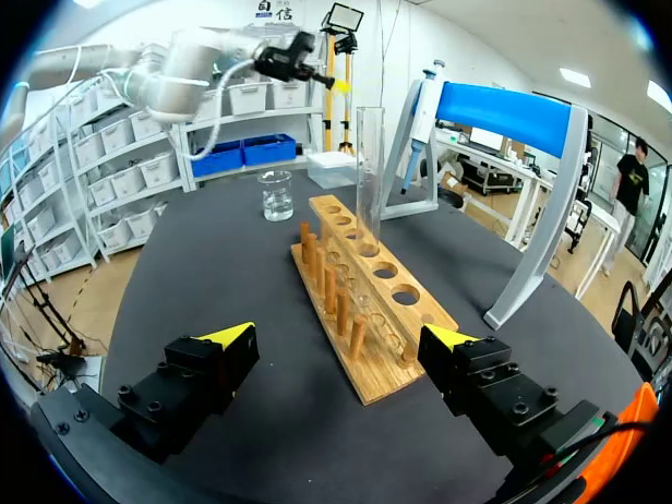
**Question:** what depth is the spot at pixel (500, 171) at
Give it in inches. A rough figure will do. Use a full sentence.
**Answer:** From the lens, the spot at pixel (500, 171) is about 99 inches away.

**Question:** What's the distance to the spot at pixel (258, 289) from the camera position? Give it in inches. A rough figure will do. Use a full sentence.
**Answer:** The spot at pixel (258, 289) lies at roughly 11 inches from the camera.

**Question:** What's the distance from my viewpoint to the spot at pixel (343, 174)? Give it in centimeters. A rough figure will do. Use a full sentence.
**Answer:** In camera coordinates, the spot at pixel (343, 174) has a depth of 56 centimeters.

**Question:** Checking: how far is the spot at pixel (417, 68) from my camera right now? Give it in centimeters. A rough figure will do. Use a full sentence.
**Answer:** The distance from the camera to the spot at pixel (417, 68) is 206 centimeters.

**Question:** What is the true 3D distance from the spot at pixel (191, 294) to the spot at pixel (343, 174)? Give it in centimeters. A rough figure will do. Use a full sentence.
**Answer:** The spot at pixel (343, 174) lies at a distance from the spot at pixel (191, 294) of about 44 centimeters.

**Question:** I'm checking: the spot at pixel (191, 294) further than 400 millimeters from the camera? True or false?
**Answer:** false

